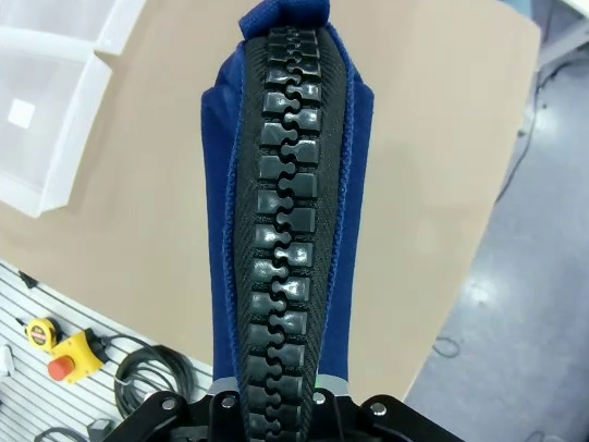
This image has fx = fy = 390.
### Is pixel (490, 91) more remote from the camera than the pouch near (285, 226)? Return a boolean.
True

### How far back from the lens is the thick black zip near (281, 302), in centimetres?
7.6 cm

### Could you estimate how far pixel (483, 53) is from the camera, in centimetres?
43.7 cm

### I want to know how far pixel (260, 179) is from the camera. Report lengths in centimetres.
7.4 cm

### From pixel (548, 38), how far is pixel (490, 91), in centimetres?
129.1 cm

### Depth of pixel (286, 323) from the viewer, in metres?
0.076 m

